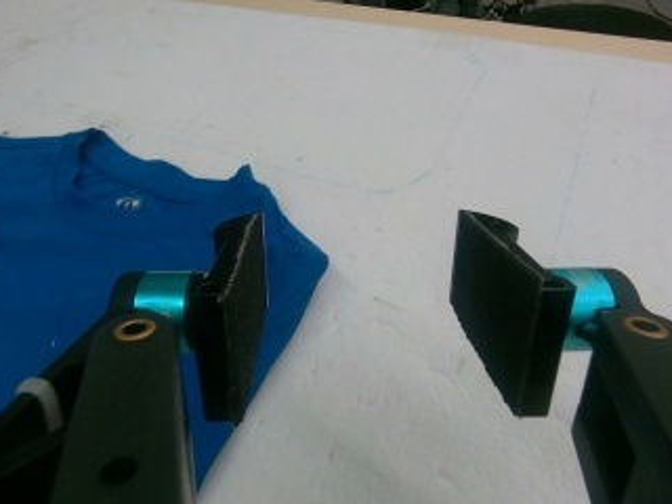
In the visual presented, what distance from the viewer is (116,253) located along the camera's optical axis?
0.747 feet

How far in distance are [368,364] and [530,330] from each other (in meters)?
0.108

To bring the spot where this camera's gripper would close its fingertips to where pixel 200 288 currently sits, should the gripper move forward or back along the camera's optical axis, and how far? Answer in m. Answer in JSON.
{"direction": "back", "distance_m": 0.033}

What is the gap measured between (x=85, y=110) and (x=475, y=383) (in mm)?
330

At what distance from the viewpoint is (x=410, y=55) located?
354mm

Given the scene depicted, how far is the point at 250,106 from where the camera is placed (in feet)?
1.056

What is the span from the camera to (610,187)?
244 mm

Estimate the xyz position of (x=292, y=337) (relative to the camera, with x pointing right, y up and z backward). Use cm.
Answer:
(-1.9, -3.6, -19.4)

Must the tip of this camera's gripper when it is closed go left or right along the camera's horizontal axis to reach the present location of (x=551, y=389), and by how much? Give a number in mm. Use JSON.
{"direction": "right", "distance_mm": 37}

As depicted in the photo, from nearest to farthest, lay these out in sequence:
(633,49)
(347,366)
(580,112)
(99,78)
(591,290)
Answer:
(591,290) → (347,366) → (580,112) → (633,49) → (99,78)

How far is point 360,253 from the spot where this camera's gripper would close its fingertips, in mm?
111

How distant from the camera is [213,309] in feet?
0.251

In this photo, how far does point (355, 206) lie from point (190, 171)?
0.108 m

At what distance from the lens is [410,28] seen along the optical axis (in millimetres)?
388

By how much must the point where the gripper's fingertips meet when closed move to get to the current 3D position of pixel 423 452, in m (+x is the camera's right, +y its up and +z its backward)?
(0.027, -0.064, -0.048)

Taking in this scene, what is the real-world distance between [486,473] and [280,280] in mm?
110

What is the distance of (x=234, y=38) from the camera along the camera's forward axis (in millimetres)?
400

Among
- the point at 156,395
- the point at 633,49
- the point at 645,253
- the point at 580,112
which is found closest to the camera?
the point at 156,395

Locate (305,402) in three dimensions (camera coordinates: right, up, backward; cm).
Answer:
(-1.2, -5.8, -17.5)

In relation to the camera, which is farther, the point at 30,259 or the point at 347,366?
the point at 30,259

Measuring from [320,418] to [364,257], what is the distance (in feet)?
0.266

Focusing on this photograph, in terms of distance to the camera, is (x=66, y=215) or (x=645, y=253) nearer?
(x=645, y=253)

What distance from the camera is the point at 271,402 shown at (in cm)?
17.5

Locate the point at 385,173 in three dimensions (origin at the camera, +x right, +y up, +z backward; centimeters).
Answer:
(2.8, 4.5, -26.2)

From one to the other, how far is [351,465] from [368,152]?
17.9 cm

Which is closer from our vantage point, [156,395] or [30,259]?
[156,395]

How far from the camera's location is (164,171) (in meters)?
0.268
